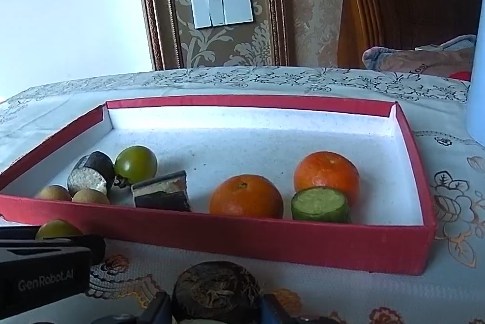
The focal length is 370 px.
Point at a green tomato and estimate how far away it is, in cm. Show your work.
Pixel: (137, 163)
Edges: (115, 170), (156, 157)
Size in the image = sqrt((156 - 115)^2 + (170 - 157)^2) = 43 px
Actual size ≈ 3.3 cm
Distance from the camera = focal length * actual size / size in the image = 370 * 3.3 / 43 = 28.4 cm
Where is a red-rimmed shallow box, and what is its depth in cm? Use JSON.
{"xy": [216, 139], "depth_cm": 34.4}
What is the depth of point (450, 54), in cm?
95.1
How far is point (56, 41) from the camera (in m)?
0.84
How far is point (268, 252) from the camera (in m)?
0.20
